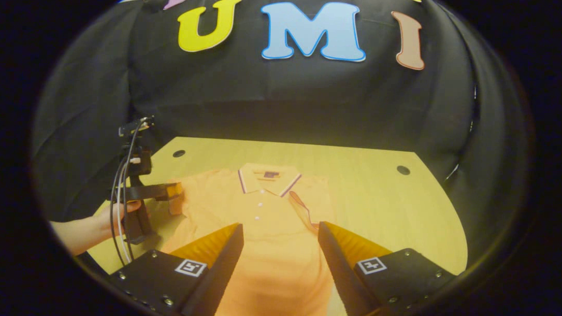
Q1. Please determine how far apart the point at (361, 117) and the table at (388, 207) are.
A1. The table at (388, 207) lies at a distance from the point at (361, 117) of about 0.367 m.

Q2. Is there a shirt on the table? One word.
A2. Yes

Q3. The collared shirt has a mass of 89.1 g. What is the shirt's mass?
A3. 89.1 g

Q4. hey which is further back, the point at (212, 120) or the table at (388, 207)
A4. For the point at (212, 120) versus the table at (388, 207), the deeper object is the point at (212, 120).

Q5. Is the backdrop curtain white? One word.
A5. No

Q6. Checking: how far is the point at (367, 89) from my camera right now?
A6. The point at (367, 89) is at a depth of 0.472 m.

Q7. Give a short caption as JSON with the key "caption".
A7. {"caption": "An orange collared shirt laid out in front of a gripper, with colorful letters on a black backdrop"}

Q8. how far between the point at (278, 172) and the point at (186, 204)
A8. The straight-line distance between the point at (278, 172) and the point at (186, 204) is 0.271 m.

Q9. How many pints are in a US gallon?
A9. There are 8 pints in a US gallon.

